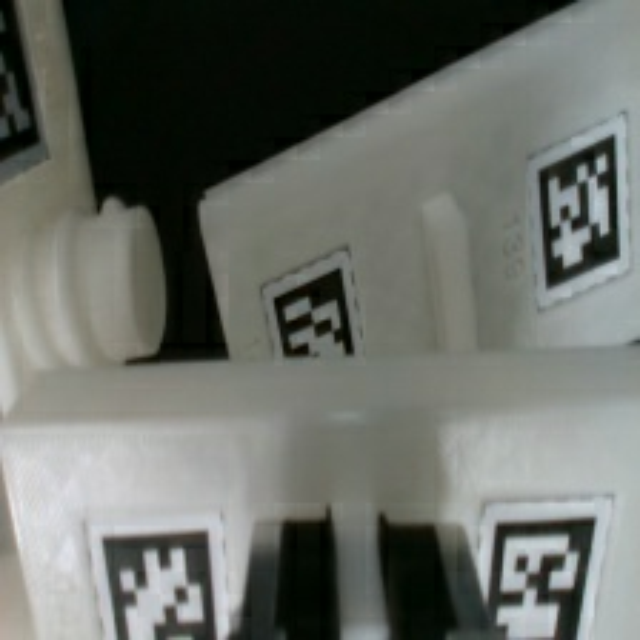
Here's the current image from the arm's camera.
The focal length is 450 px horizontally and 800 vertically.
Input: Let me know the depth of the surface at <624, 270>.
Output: 12 cm
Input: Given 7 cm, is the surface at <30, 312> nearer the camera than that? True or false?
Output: false
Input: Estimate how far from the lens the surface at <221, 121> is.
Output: 13 cm
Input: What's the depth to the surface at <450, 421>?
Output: 7 cm
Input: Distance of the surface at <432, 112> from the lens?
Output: 12 cm
